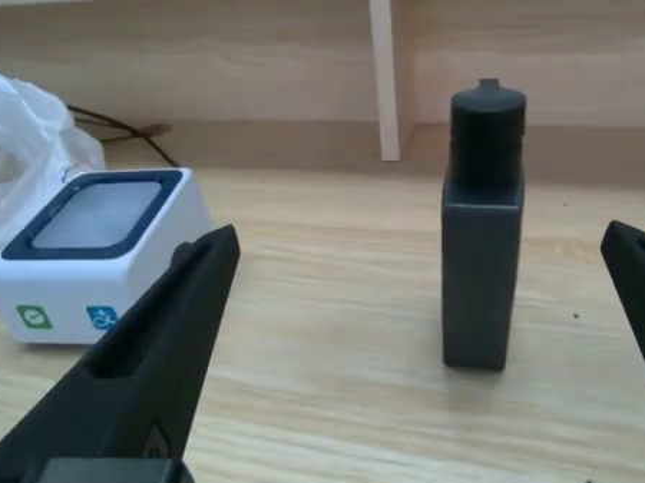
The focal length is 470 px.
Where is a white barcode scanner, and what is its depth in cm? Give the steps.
Location: (92, 251)
Endpoints: (11, 332), (178, 168)
Apparent size = √((178 - 11)² + (332 - 168)²) = 234 px
True size ≈ 14.6 cm
Depth = focal length · true size / apparent size = 470 · 14.6 / 234 = 29.3 cm
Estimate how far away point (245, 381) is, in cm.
26.9
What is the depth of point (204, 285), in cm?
10.3
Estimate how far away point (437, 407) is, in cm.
24.5
